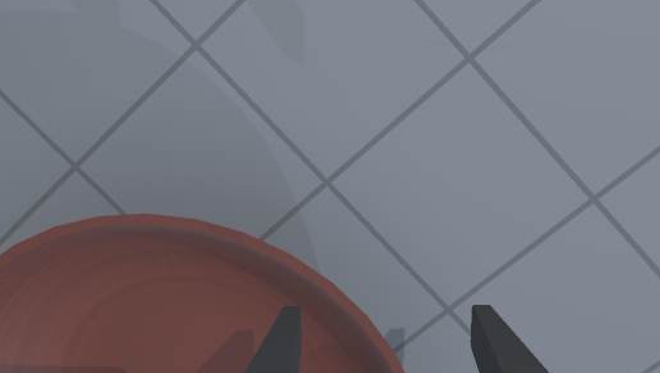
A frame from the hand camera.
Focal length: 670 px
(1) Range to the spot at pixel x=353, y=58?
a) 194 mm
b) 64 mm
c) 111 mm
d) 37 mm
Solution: a) 194 mm
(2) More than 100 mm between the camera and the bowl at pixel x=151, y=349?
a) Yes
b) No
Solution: a) Yes
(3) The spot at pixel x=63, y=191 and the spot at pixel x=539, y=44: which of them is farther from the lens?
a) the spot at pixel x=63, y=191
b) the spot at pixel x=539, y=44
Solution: a) the spot at pixel x=63, y=191
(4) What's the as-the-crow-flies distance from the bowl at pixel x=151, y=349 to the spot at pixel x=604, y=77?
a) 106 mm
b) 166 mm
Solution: b) 166 mm
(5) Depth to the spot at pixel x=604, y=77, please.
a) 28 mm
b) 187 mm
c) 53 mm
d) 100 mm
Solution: b) 187 mm
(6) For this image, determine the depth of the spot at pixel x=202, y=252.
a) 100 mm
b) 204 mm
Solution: b) 204 mm
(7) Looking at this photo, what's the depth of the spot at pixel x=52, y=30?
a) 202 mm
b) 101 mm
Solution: a) 202 mm
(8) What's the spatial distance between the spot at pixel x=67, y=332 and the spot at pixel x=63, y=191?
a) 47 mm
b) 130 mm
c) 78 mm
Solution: a) 47 mm
